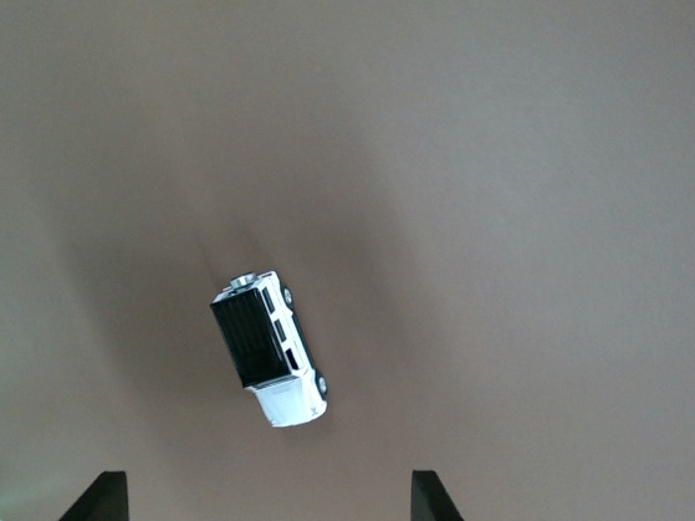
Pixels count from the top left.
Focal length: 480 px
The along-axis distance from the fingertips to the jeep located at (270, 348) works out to 197 mm.
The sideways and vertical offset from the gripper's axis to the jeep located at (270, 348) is 13 mm left and 7 mm up.
